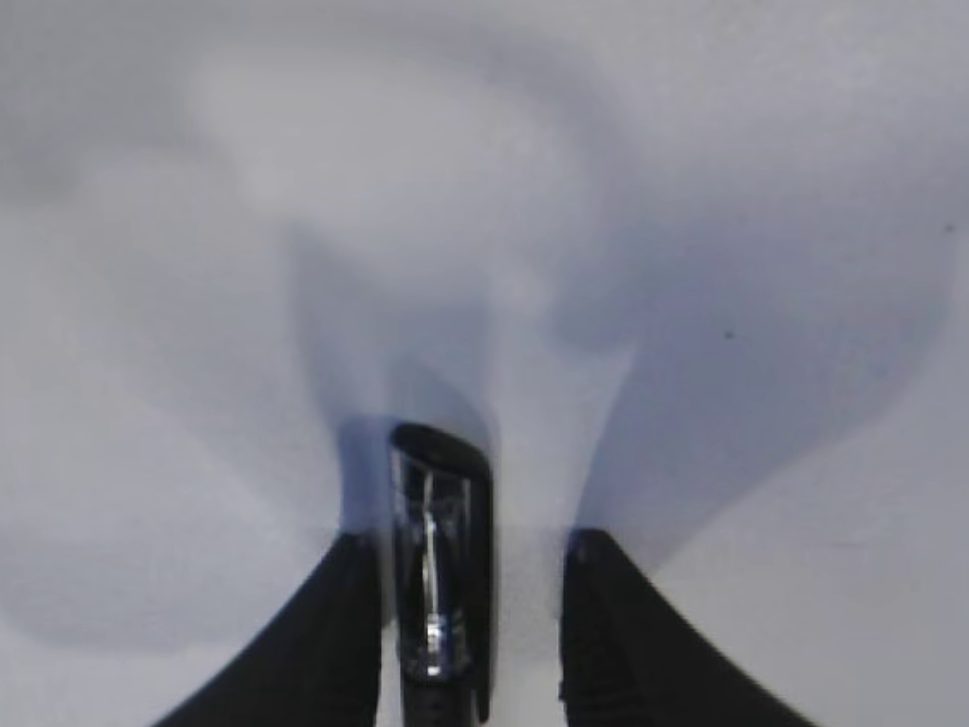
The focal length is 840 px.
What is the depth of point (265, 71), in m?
0.092
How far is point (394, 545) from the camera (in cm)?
11.3
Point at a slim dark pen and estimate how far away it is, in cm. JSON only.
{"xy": [442, 485], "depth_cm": 10.6}
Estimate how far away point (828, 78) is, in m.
0.091
